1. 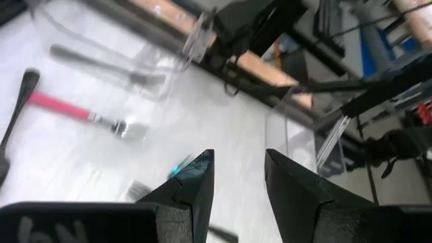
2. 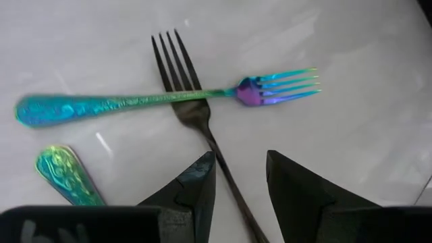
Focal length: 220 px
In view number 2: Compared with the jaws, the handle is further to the left in the image.
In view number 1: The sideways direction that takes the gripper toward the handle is left.
